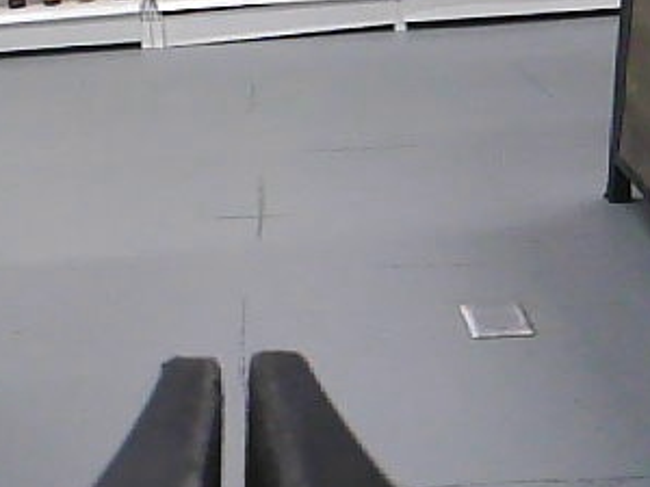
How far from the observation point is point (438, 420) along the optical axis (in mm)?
1760

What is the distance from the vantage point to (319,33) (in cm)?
392.2

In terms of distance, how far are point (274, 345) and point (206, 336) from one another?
13.4cm

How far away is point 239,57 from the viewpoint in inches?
146.64

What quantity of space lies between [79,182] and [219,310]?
825mm

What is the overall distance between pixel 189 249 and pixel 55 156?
76.3cm

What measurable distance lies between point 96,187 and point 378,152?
742mm

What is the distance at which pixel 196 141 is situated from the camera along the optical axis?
9.737 ft

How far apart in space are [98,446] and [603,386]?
82.5 centimetres

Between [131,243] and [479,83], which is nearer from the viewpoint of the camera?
[131,243]

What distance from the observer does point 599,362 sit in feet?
6.225

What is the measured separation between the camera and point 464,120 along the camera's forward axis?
3.029m

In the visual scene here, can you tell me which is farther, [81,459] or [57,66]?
[57,66]

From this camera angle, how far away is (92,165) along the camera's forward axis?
2.849m

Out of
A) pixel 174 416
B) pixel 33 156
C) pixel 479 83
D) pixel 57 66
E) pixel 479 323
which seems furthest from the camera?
pixel 57 66

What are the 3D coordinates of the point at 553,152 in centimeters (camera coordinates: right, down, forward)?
(57.5, -23.3, 278.2)

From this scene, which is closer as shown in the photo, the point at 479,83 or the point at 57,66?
the point at 479,83

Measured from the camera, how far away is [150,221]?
2500 millimetres

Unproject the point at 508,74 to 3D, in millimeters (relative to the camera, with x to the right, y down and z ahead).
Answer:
(568, -530, 3394)

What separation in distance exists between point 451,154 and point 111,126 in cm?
102.2

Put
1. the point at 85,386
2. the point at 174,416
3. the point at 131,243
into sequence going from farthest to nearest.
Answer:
the point at 131,243 → the point at 85,386 → the point at 174,416

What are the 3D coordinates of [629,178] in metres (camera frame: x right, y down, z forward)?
(0.673, -0.148, 2.469)

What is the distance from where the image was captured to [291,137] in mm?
2969
